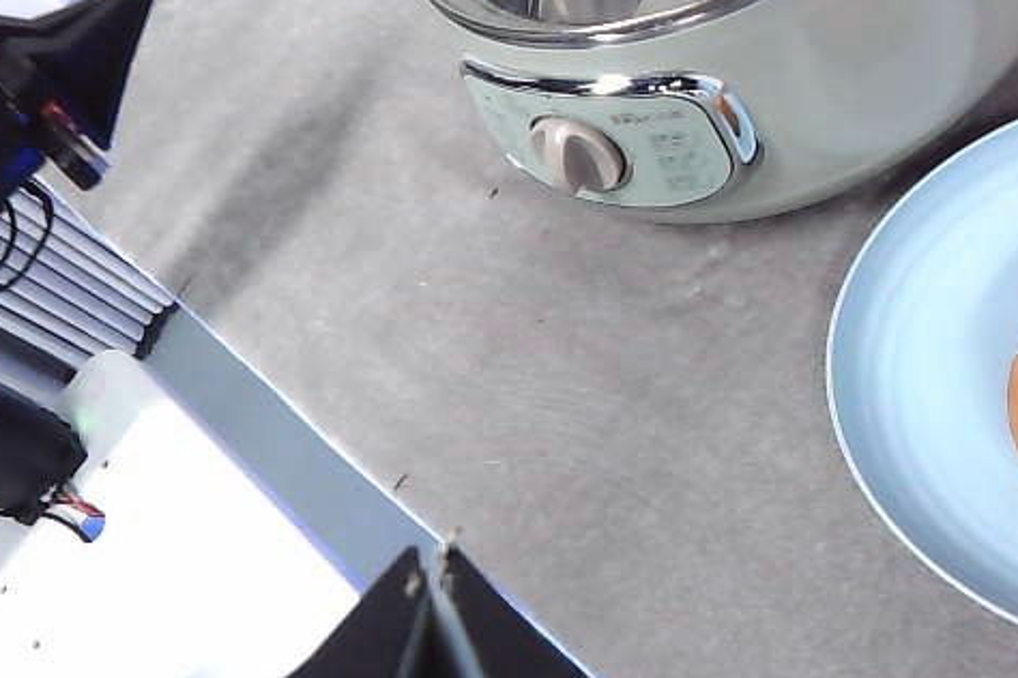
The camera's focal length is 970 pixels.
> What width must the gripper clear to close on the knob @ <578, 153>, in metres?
0.034
